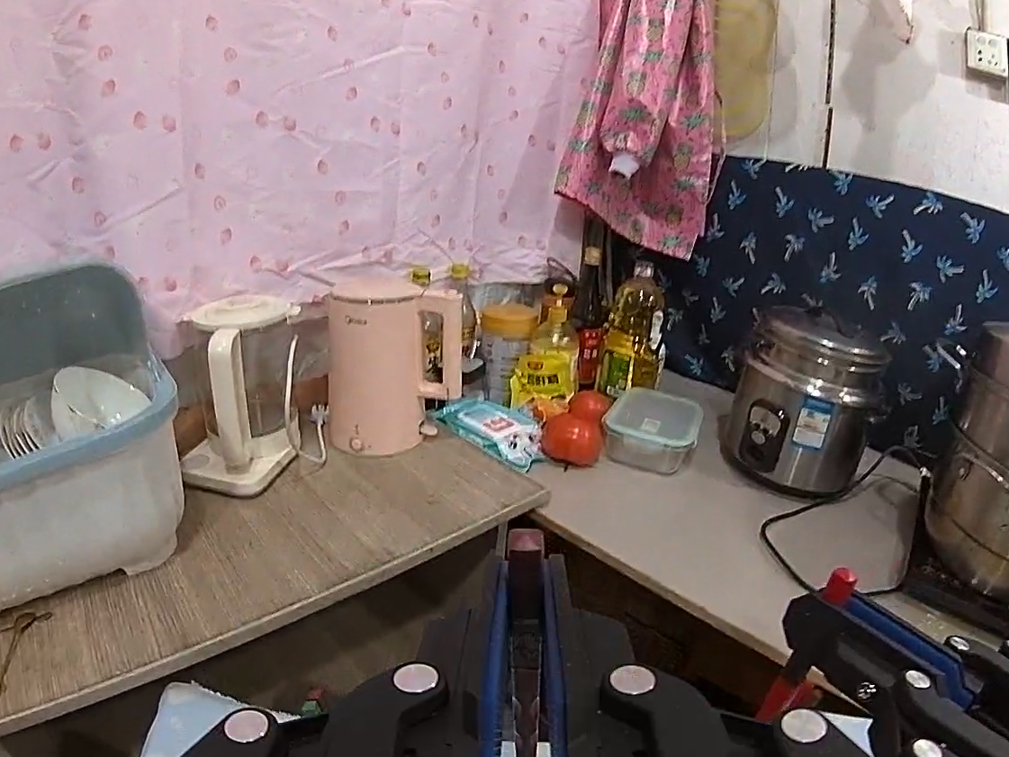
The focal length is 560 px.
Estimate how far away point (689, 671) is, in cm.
76.2
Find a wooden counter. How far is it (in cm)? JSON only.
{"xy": [309, 563], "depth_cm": 55.4}
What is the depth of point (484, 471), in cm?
76.8
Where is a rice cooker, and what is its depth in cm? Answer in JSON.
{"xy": [808, 410], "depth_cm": 73.7}
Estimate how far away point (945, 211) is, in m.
0.70
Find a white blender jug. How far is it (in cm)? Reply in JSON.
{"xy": [246, 401], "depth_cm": 63.8}
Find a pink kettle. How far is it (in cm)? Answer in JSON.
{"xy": [390, 374], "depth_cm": 74.1}
